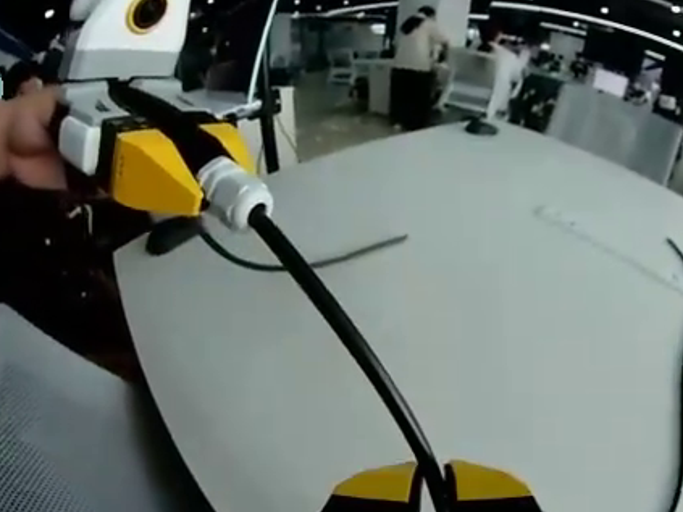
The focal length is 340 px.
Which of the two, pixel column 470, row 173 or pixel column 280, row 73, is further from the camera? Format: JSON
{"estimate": "pixel column 280, row 73"}
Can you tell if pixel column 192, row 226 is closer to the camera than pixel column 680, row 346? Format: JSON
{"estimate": false}
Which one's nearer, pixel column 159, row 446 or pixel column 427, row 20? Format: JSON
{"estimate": "pixel column 159, row 446"}
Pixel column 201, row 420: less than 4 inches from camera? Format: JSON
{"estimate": false}
